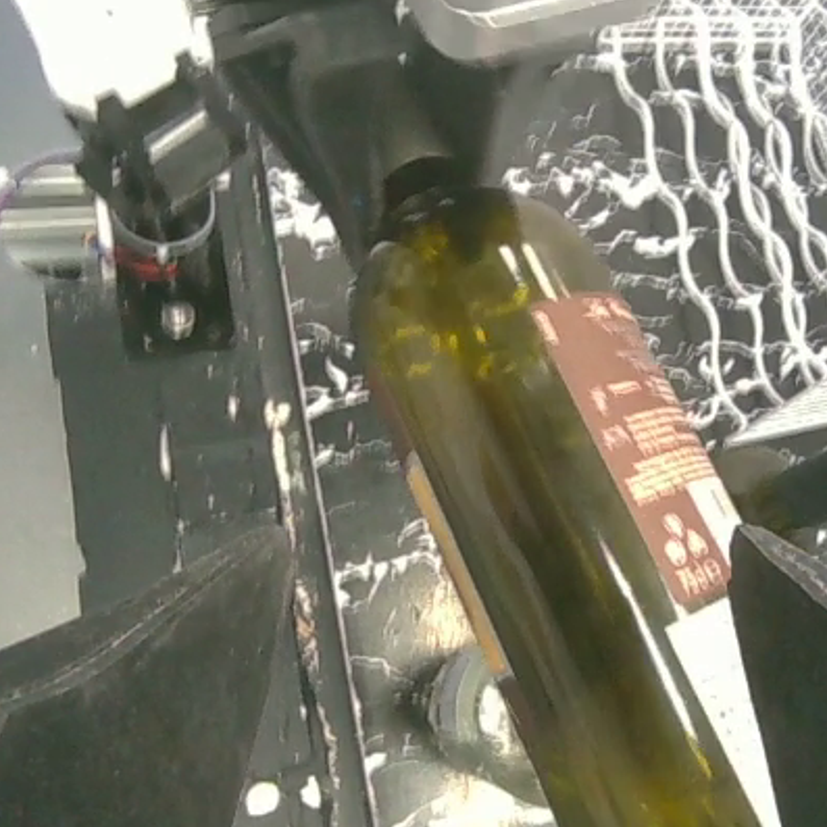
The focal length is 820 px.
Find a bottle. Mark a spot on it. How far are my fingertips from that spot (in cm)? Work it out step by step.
Where the fingertips would meet: pixel (507, 548), depth ≈ 14.9 cm
Bottle: pixel (571, 498), depth ≈ 17.9 cm
Ahead = object depth - fingertip depth = 17.9 - 14.9 = 3.0 cm
Right of the fingertips ≈ 1.4 cm
Down from the fingertips ≈ -0.7 cm
Distance = √(ahead² + right² + down²) = √(3.0² + 1.4² + (-0.7)²) = 3.4 cm
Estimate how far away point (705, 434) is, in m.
0.620
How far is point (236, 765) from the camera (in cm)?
12.3
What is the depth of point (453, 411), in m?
0.195
